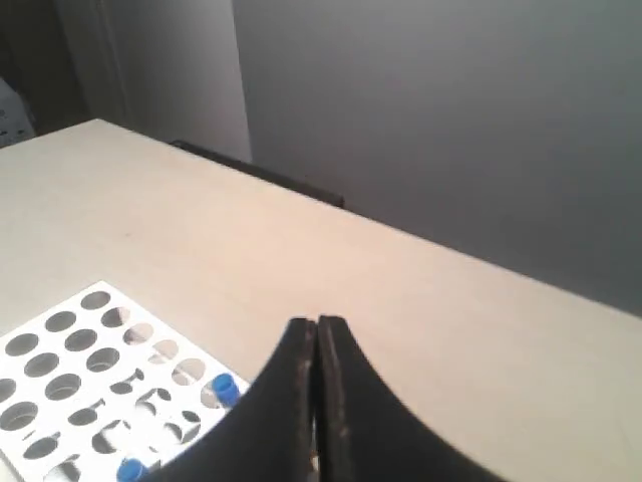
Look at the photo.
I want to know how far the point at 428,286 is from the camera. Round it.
0.49 meters
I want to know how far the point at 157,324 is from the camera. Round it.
0.33 meters
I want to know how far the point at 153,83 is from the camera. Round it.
1.42 meters
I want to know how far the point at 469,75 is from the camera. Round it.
0.75 meters
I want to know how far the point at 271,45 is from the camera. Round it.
1.01 meters
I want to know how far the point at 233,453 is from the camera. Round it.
0.06 meters
